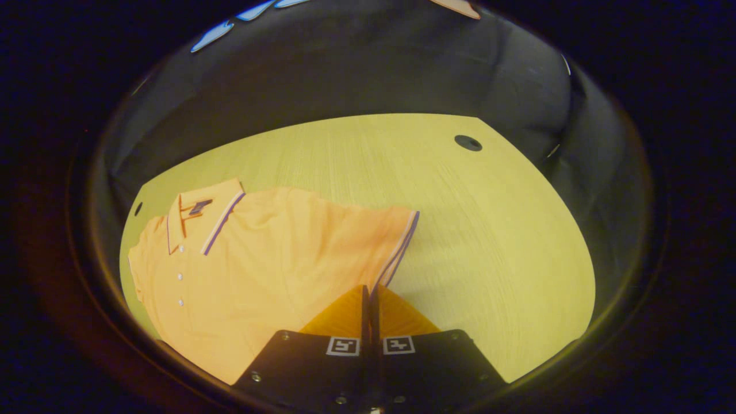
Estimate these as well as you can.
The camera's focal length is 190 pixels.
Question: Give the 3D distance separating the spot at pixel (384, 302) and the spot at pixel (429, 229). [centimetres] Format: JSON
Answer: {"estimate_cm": 9.6}

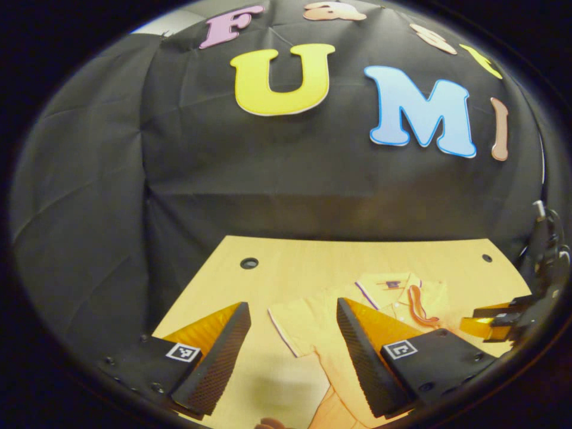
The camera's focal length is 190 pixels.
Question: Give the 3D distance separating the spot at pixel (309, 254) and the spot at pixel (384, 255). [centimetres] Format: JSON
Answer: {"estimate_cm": 24.8}

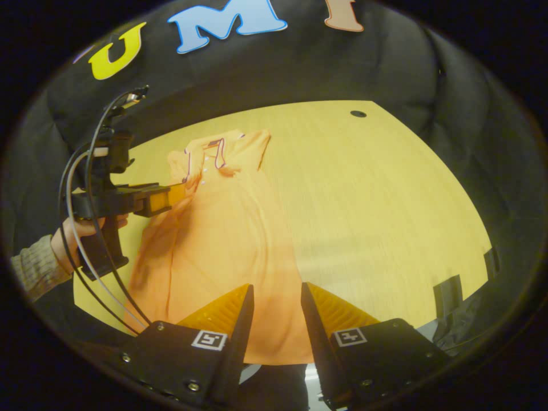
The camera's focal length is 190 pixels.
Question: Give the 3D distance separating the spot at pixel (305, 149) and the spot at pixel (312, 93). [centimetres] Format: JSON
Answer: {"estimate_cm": 38.2}

